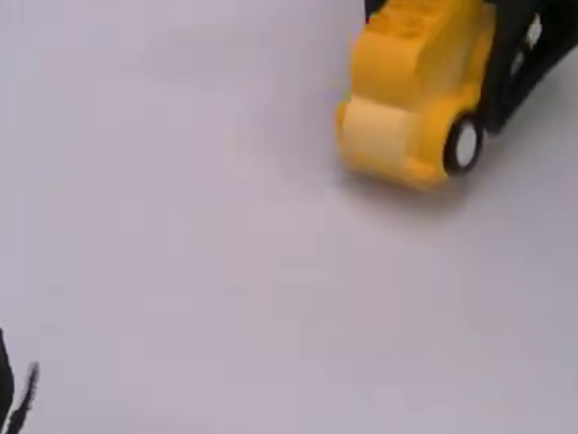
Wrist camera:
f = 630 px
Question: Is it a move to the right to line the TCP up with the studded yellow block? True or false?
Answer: true

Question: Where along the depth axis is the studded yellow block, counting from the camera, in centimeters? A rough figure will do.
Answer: 25 cm

